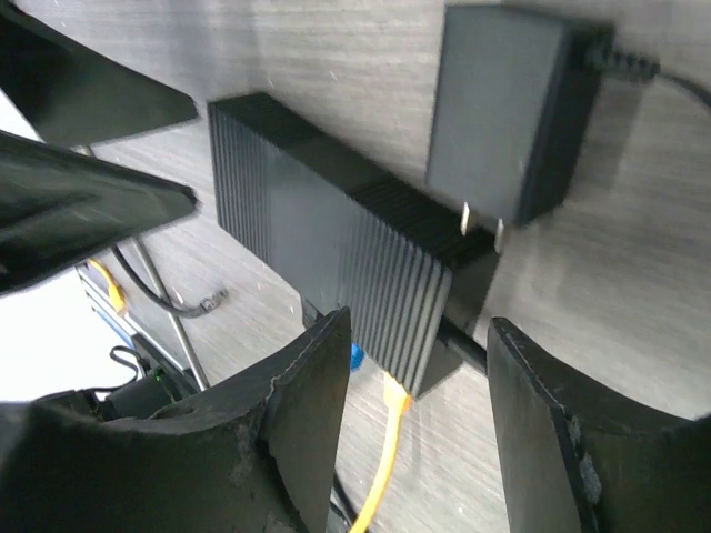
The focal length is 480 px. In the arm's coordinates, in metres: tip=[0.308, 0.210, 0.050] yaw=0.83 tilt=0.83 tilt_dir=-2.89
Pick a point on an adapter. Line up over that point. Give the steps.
Adapter: pixel (517, 88)
Where the gripper would land: (434, 310)
Error right in the picture ≈ 0.024 m
Error up in the picture ≈ 0.070 m
Picture right, in the arm's axes = (cos(yaw), sin(yaw)) = (cos(0.83), sin(0.83)) = (0.675, 0.738)
Picture up, in the arm's axes = (-sin(yaw), cos(yaw)) = (-0.738, 0.675)
Move = error right * picture right + error up * picture up = 0.024 * (0.675, 0.738) + 0.070 * (-0.738, 0.675) = (-0.035, 0.065) m
New position = tip + move = (0.308, 0.210) + (-0.035, 0.065) = (0.273, 0.275) m
Distance to move = sqrt((-0.035)^2 + 0.065^2) = 0.074 m
Already lined up (within 0.02 m)? 0.074 >= 0.02, so no
